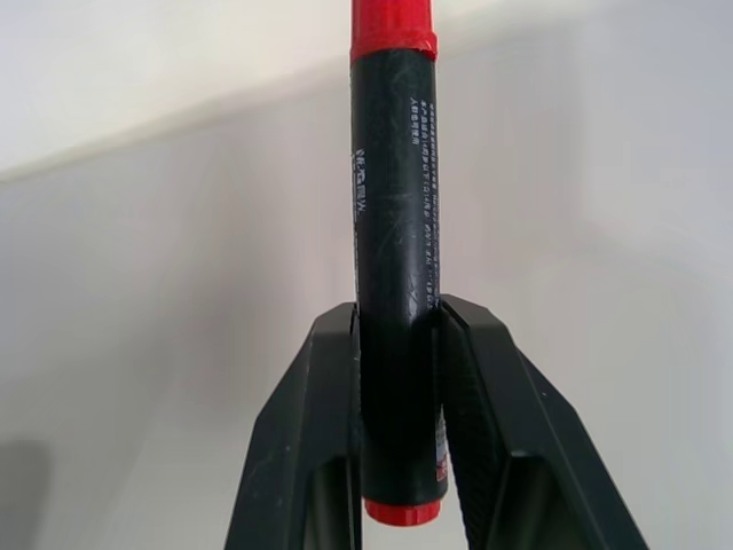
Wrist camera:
The distance from the camera to the red marker at column 395, row 205 is 9cm.
The segment joining the red marker at column 395, row 205 and the spot at column 315, row 380 has a length of 4cm.
From the lens, the spot at column 315, row 380 is about 7cm away.
The distance from the spot at column 436, row 424 to the spot at column 46, row 494 is 16cm.
The depth of the spot at column 436, row 424 is 9cm.
